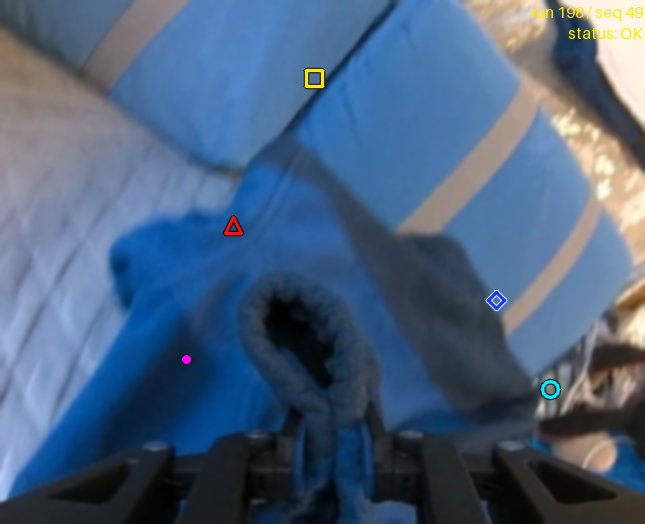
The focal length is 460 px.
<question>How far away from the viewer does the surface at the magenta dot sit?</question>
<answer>Maybe 21.1 cm.</answer>
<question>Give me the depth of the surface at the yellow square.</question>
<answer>Roughly 48.1 cm from the viewpoint.</answer>
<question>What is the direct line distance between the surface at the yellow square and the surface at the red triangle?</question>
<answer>approx 29.2 cm</answer>
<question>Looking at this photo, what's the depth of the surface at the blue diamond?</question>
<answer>63.2 cm.</answer>
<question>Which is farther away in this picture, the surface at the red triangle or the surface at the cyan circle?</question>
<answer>The surface at the cyan circle is further away.</answer>
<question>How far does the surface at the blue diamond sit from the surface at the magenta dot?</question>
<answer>Estimated: 52.7 cm.</answer>
